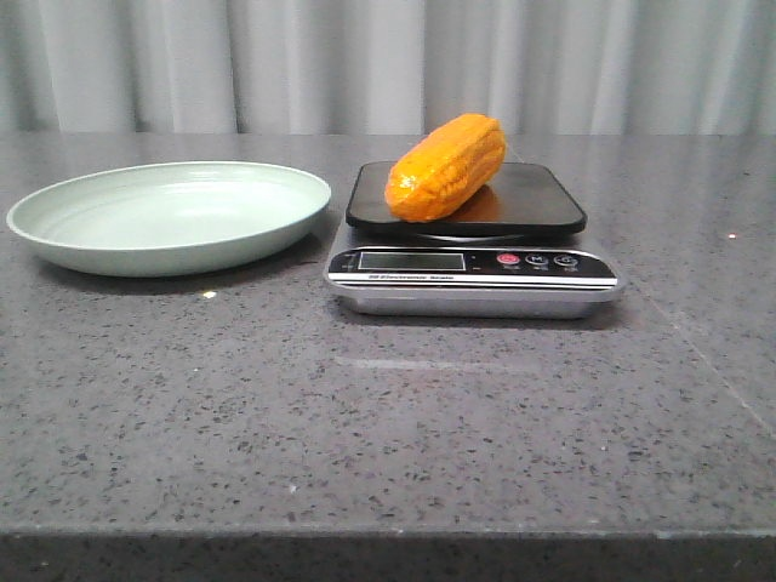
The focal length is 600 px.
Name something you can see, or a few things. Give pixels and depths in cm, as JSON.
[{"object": "orange wrapped corn cob", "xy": [446, 164], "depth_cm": 31.0}, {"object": "grey pleated curtain", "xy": [69, 68], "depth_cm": 73.4}, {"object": "silver black kitchen scale", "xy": [466, 230], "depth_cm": 32.3}, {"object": "pale green round plate", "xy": [100, 222], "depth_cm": 42.5}]
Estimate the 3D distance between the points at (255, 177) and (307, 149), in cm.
30.7
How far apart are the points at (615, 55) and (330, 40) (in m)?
0.35
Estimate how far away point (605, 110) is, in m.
0.75
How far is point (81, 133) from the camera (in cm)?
76.7
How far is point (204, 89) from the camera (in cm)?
74.5
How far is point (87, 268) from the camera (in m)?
0.32
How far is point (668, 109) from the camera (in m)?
0.81
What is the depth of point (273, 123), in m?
0.81
